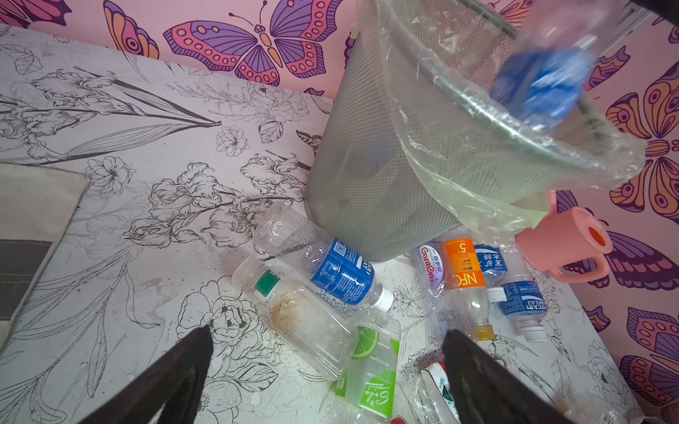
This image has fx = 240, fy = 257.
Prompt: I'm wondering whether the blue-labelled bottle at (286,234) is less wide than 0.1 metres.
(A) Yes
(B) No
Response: A

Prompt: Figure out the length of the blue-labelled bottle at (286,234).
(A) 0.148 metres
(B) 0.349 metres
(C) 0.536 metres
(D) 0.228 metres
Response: D

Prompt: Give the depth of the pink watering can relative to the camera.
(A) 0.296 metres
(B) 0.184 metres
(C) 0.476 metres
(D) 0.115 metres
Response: C

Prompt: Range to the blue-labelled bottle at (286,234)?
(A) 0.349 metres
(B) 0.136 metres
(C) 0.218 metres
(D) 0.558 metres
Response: A

